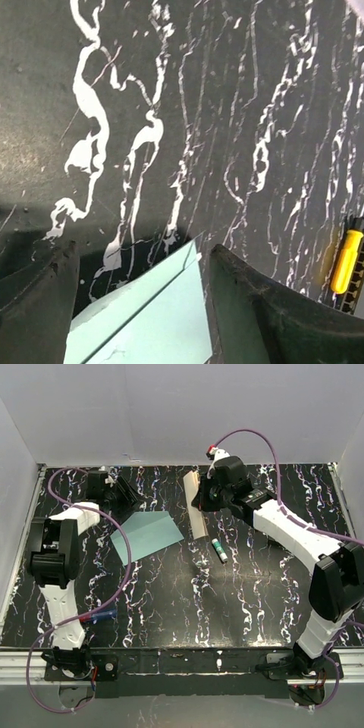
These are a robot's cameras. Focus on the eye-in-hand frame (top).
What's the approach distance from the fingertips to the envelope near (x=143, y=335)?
7 millimetres

